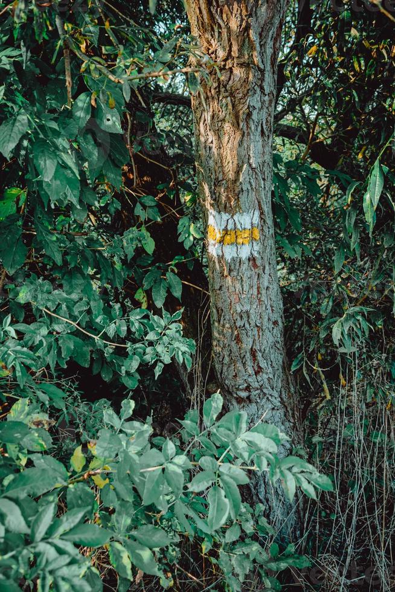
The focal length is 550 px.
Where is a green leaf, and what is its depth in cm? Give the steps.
Pixel: (32, 482)
Edge pixels: (5, 489), (60, 477)
Span in pixels = √((60 - 5)² + (489 - 477)²) = 56 px
Actual span ≈ 10.5 cm
Depth = focal length × actual span / span in pixels = 550 × 10.5 / 56 = 103.1 cm
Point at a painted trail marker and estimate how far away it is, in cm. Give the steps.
Pixel: (232, 234)
Edge pixels: (207, 237), (258, 231)
Span in pixels = √((258 - 207)² + (237 - 231)²) = 51 px
Actual span ≈ 14.5 cm
Depth = focal length × actual span / span in pixels = 550 × 14.5 / 51 = 156.4 cm
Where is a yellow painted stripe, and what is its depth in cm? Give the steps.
Pixel: (232, 235)
Edge pixels: (207, 235), (258, 236)
Span in pixels = √((258 - 207)² + (236 - 235)²) = 51 px
Actual span ≈ 14.3 cm
Depth = focal length × actual span / span in pixels = 550 × 14.3 / 51 = 154.2 cm
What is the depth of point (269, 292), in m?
1.592
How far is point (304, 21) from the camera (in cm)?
200.3
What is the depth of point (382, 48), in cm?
176.1
